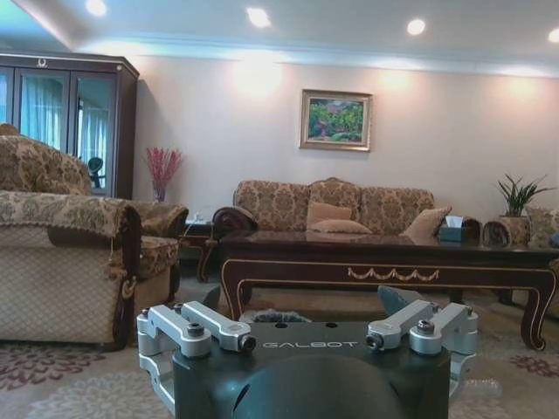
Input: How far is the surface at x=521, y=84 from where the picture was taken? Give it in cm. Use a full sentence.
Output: From the lens, the surface at x=521, y=84 is about 390.7 cm away.
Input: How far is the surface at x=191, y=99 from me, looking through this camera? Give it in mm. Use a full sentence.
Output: The surface at x=191, y=99 sits 3767 mm from the camera.
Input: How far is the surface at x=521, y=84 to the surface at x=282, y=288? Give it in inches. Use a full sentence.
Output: distance from the surface at x=521, y=84 to the surface at x=282, y=288 is roughly 143.0 in
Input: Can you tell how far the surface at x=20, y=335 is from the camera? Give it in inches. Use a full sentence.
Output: The surface at x=20, y=335 lies at roughly 56.6 in from the camera.
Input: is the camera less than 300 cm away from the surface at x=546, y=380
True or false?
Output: True
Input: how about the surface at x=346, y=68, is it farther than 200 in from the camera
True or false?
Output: False
